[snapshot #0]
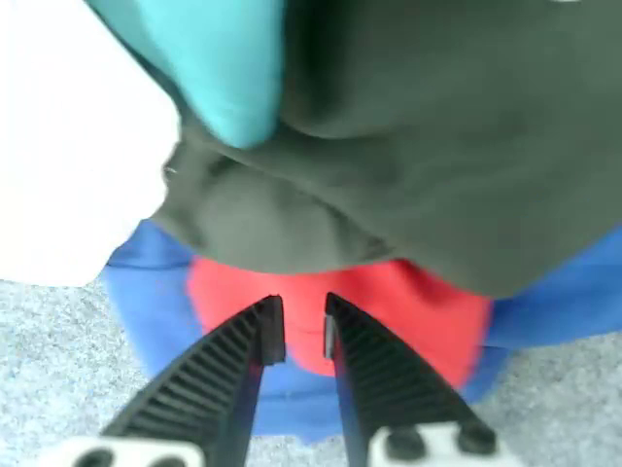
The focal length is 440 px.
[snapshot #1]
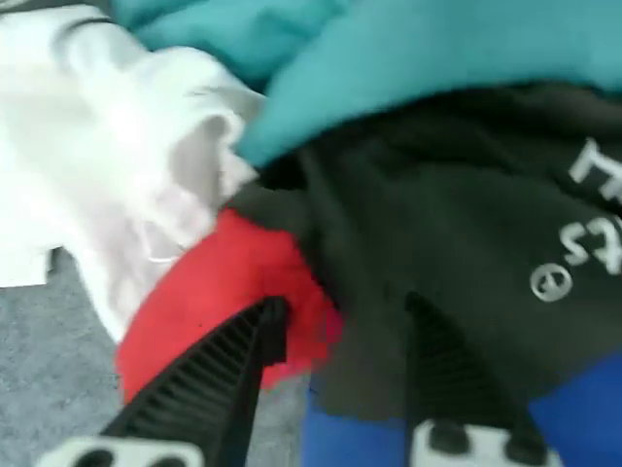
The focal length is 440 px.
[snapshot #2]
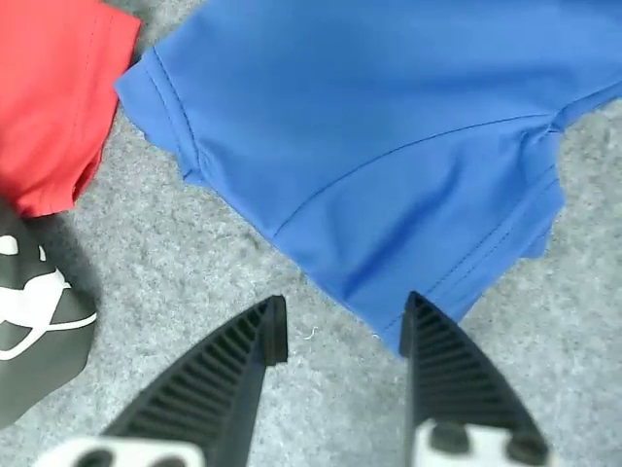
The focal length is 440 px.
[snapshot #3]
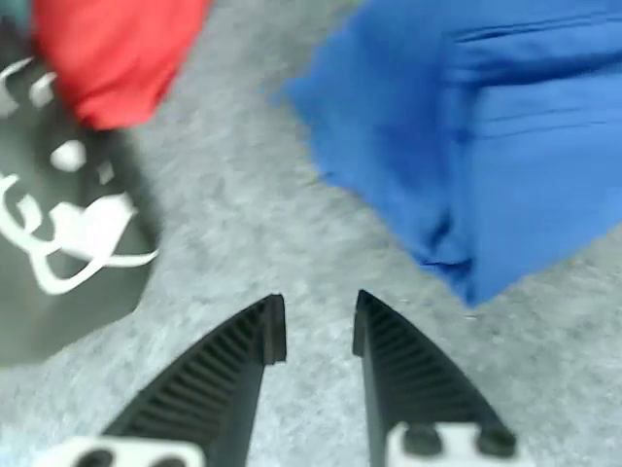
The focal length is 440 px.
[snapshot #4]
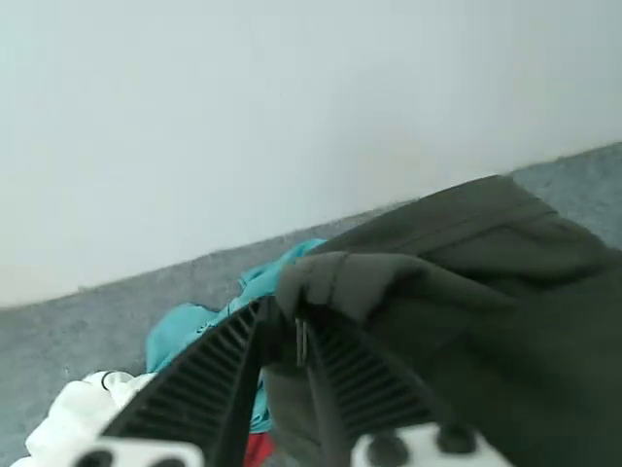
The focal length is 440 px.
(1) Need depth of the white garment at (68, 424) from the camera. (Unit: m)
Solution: It's roughly 0.384 metres from the lens.
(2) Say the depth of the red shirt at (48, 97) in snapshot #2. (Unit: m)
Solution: I'd estimate 0.208 metres.
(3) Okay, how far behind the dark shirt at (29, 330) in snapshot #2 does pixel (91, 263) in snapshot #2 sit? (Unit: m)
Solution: 0.035 metres, approximately.
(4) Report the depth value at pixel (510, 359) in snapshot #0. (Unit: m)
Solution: 0.213 metres, roughly.
